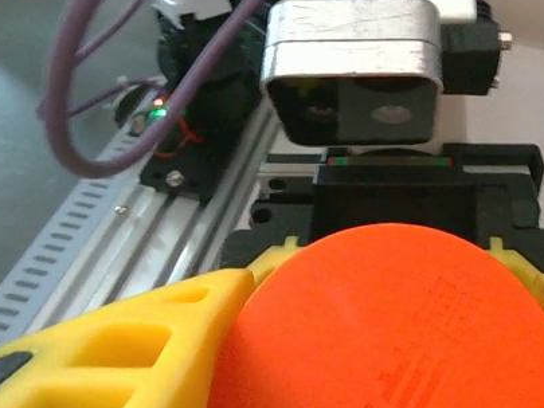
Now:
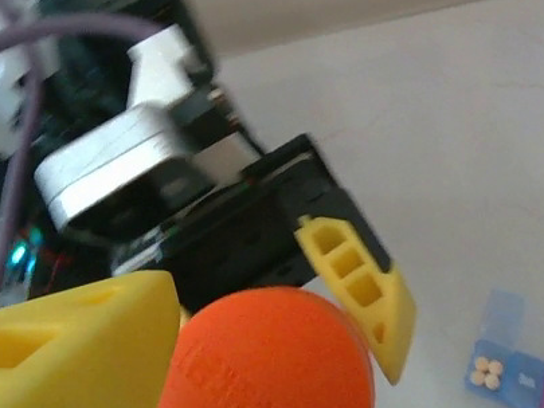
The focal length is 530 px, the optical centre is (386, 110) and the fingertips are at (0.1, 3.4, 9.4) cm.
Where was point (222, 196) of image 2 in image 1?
[415, 158]
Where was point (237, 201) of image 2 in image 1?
[427, 173]
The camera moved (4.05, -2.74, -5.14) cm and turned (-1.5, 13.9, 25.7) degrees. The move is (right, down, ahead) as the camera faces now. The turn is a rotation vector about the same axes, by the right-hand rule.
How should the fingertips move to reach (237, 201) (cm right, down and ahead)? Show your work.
In image 1: (427, 173)
Lens distortion: small
Corrected for the turn = (427, 173) rotated by (1.5, -13.9, -25.7) degrees = (322, 164)
Disparity in x = 322 - 237 = 85 px
Pixels from centre = 322 - 386 = -64 px
Depth = (focal length * move right - pixels from centre * move ahead) / disparity = (530 * 4.05 - (-64) * (-5.14)) / 85 = (2146.5 - 328.96) / 85 = 1817.54 / 85 = 21.4 cm
Right of the camera = (x - centre x) * depth / focal length = (237 - 386) * 21.4 / 530 = -6.0 cm
Down from the camera = (y - centre y) * depth / focal length = (201 - 110) * 21.4 / 530 = 3.7 cm
Offset = (right, down, depth) - fingertips = (-6.0, 3.7, 21.4) - (0.1, 3.4, 9.4) = (-6.1, 0.3, 12.0) cm
Between the fingers? no
